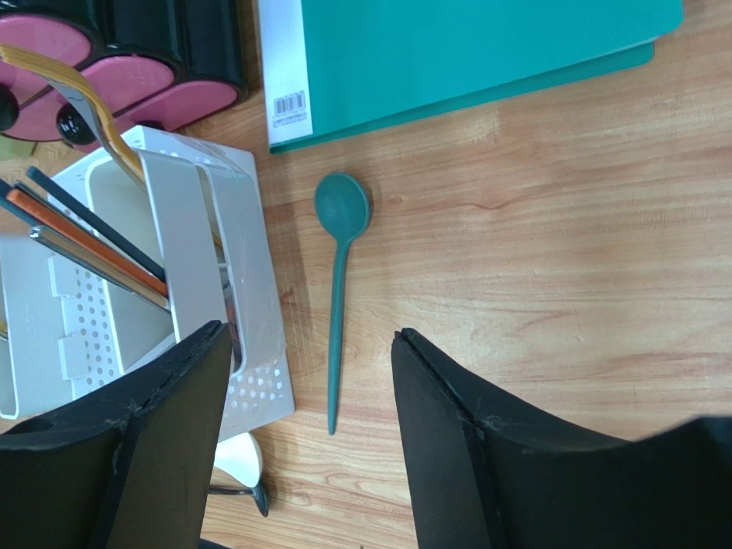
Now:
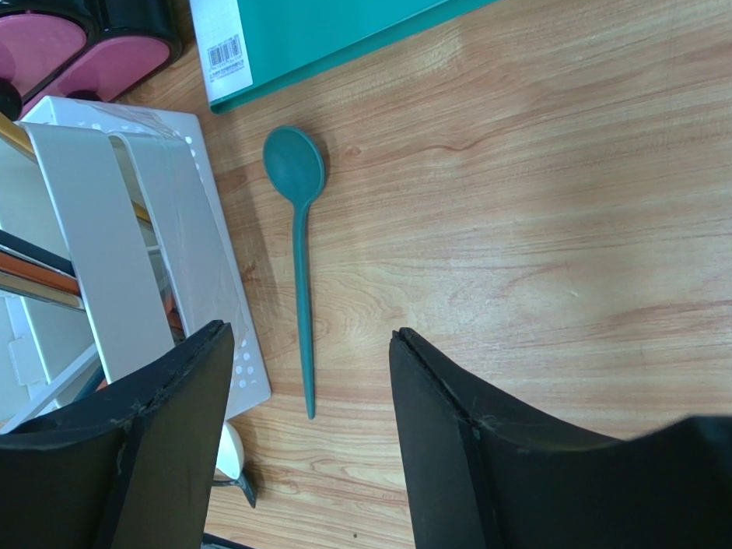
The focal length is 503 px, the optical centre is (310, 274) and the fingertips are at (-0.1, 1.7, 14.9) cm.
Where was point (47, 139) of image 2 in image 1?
[155, 164]
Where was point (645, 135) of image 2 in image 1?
[646, 213]
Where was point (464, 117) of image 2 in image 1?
[497, 182]
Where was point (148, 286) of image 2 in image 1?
[218, 298]
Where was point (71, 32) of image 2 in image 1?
[161, 73]
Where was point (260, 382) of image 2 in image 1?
[286, 398]
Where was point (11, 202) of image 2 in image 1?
[108, 212]
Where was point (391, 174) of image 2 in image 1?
[428, 223]
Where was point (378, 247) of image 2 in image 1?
[410, 284]
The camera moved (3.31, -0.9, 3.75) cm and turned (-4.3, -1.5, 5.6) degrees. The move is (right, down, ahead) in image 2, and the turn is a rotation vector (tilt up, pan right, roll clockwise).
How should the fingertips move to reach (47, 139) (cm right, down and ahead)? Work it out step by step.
Same point in image 1: (155, 164)
Lens distortion: small
Corrected for the turn = (155, 164) rotated by (4.3, 1.5, -5.6) degrees = (155, 140)
Parallax in x = 155 - 47 = 108 px
Pixels from centre = 155 - 310 = -155 px
Depth = (focal length * move right - pixels from centre * move ahead) / parallax = (503 * 3.31 - (-155) * 3.75) / 108 = (1664.93 - (-581.25)) / 108 = 2246.18 / 108 = 20.8 cm
Right of the camera = (x - centre x) * depth / focal length = (47 - 310) * 20.8 / 503 = -10.9 cm
Down from the camera = (y - centre y) * depth / focal length = (139 - 274) * 20.8 / 503 = -5.6 cm
Offset = (right, down, depth) - fingertips = (-10.9, -5.6, 20.8) - (-0.1, 1.7, 14.9) = (-10.8, -7.3, 5.9) cm
Between the fingers? no
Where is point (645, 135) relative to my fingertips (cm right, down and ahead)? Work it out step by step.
Same point in image 1: (646, 213)
Lens distortion: small, but the point shifts too little to triangulate reliably
Estimated depth ≈ 19.4 cm
Right of the camera ≈ 13.1 cm
Down from the camera ≈ -5.4 cm
Offset = (right, down, depth) - fingertips = (13.1, -5.4, 19.4) - (-0.1, 1.7, 14.9) = (13.2, -7.1, 4.5) cm
Between the fingers? no
